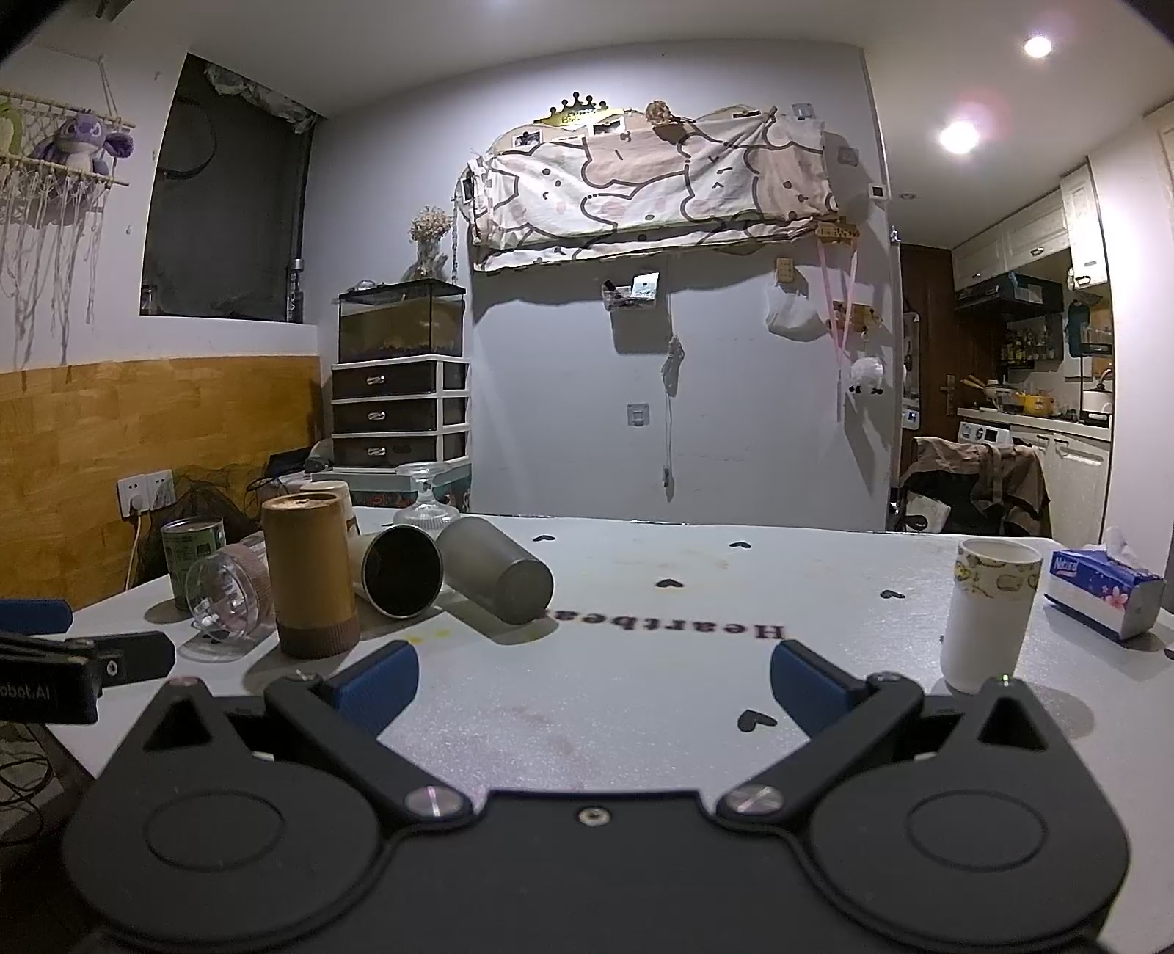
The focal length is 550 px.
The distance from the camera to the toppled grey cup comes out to 423 mm.
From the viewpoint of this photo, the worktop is 324 mm away.
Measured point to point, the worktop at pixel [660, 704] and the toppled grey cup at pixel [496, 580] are 168 mm apart.
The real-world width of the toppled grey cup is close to 63 mm.
